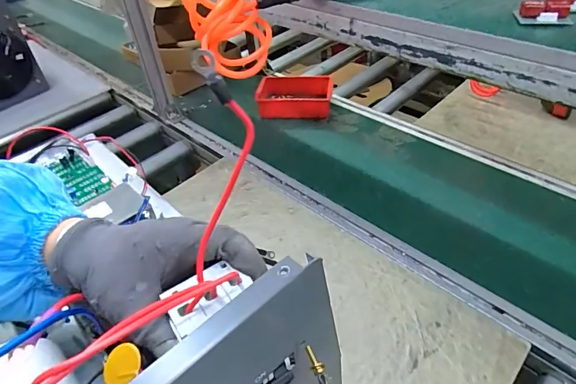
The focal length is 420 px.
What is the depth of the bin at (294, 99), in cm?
111.9
